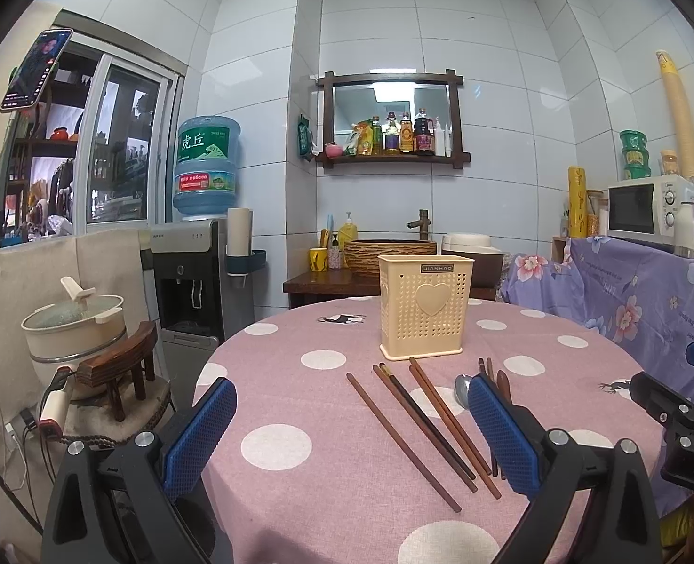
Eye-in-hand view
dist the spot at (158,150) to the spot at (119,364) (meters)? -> Around 1.001 meters.
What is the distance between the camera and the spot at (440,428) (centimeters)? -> Around 26.0 centimeters.
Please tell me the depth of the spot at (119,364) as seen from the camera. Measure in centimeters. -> Around 35.8 centimeters.
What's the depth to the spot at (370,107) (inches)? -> Around 52.4 inches.
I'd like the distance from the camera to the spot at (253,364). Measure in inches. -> Around 16.3 inches.
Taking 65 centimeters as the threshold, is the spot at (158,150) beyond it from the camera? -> Yes.
